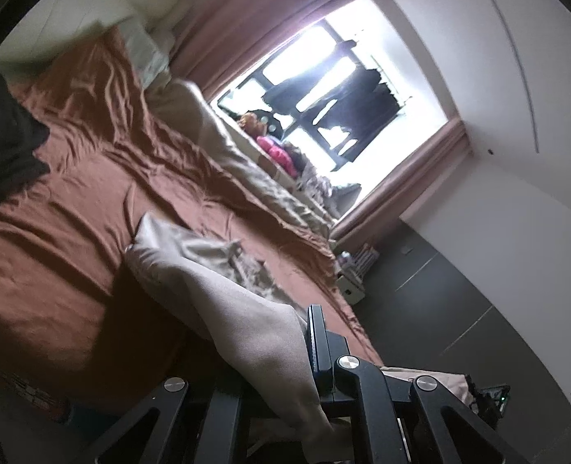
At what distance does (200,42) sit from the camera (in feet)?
4.03

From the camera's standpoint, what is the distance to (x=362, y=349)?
92.4cm

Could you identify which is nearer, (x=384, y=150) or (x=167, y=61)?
(x=167, y=61)

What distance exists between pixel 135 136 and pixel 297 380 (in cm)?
92.2

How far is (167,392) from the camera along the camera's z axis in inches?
2.39

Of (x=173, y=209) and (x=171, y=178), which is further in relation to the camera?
(x=171, y=178)

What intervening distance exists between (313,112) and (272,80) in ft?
1.67

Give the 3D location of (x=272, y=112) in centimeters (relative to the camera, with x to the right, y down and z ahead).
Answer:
(-13.1, -111.4, 217.1)

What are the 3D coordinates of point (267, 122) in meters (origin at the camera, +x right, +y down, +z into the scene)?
(-0.176, -1.025, 2.207)

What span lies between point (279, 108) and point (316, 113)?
43.3cm

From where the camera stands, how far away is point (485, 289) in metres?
1.38

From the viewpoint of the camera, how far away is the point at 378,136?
8.066 ft

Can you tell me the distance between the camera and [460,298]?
149.2cm

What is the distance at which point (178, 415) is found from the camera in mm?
53

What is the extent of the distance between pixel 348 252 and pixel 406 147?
4.077 ft

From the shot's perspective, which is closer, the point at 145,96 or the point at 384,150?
the point at 145,96

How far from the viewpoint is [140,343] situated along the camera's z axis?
0.28 m

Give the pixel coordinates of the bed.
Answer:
[70,216]
